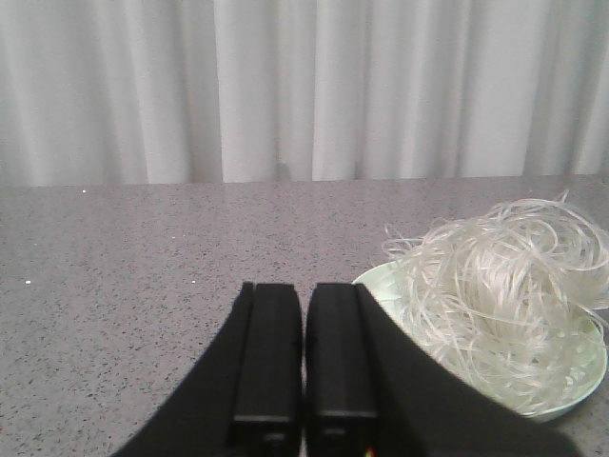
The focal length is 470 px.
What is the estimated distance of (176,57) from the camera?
0.65 m

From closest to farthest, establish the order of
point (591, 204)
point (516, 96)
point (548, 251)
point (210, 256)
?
1. point (548, 251)
2. point (210, 256)
3. point (591, 204)
4. point (516, 96)

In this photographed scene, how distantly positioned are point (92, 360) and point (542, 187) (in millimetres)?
619

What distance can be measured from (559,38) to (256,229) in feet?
1.66

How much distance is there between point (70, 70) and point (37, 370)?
0.46 meters

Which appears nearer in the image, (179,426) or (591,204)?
(179,426)

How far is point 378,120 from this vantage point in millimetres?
693

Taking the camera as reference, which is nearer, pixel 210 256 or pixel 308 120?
pixel 210 256

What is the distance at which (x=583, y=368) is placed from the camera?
31.7cm

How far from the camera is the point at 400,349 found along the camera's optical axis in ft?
0.27

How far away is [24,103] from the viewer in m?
0.66

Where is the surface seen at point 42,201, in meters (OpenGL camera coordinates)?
(-0.358, 0.008, -0.641)

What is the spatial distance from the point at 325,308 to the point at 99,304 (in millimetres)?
365

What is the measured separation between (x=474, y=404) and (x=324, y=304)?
4.3 centimetres

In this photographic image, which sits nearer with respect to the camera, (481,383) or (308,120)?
(481,383)

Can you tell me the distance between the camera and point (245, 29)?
0.62 meters

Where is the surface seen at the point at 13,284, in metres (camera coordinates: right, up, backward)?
(-0.274, -0.072, -0.443)

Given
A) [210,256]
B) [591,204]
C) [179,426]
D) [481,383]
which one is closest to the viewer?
[179,426]

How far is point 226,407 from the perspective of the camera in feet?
0.23

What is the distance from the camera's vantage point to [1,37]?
0.62m

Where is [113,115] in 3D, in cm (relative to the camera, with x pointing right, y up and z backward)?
(-27.8, 13.3, -68.2)

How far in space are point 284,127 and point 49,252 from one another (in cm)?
35.1

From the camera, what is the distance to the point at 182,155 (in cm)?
69.7
